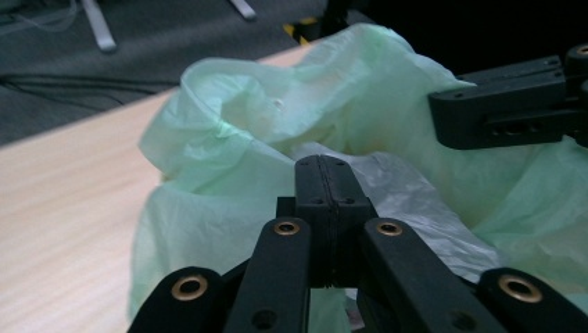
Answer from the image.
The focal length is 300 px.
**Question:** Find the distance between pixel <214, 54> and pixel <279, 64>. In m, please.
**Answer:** about 1.16 m

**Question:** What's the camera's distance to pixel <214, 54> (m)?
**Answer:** about 1.49 m

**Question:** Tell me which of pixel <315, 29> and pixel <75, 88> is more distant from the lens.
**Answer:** pixel <315, 29>

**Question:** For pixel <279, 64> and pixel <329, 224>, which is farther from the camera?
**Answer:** pixel <279, 64>

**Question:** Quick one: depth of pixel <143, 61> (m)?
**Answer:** about 1.41 m

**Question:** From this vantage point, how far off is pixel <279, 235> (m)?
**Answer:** about 0.07 m

